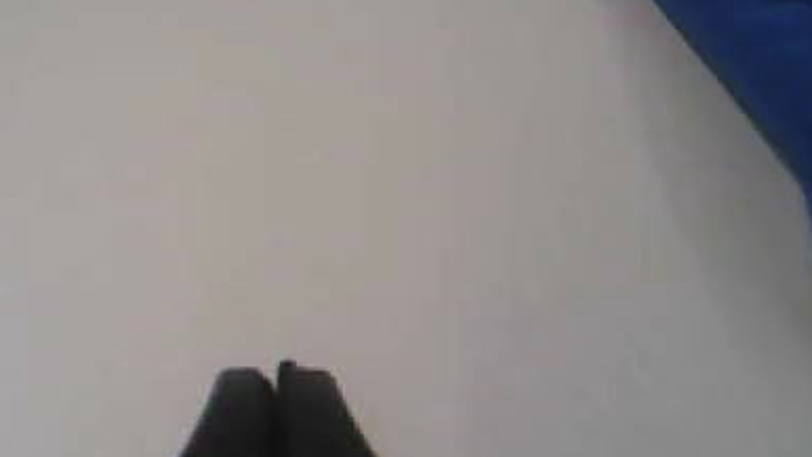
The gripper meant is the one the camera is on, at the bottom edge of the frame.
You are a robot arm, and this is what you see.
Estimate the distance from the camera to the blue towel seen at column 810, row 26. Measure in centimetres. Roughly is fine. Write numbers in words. Thirty-three centimetres.
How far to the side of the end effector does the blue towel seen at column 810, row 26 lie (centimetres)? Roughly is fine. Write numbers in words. Seventeen centimetres to the right.
